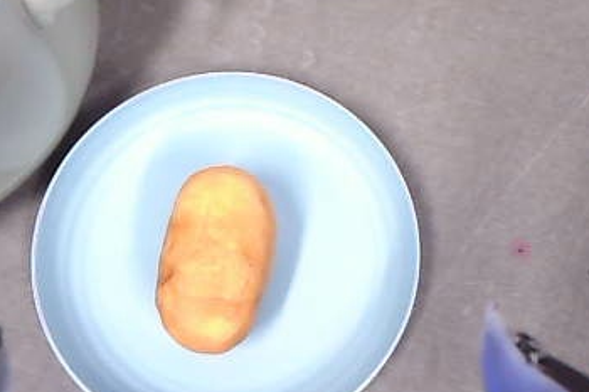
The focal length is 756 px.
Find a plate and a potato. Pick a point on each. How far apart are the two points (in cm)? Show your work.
Plate: at (343, 204), depth ≈ 41.6 cm
Potato: at (215, 258), depth ≈ 35.5 cm
Difference across the image ≈ 7.3 cm
Depth difference = 41.6 − 35.5 = 6.1 cm
Total distance = √(difference across the image² + depth difference²) = √(7.3² + 6.1²) = 9.5 cm
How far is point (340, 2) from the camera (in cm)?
46.8
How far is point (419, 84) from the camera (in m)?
0.445
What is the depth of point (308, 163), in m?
0.424
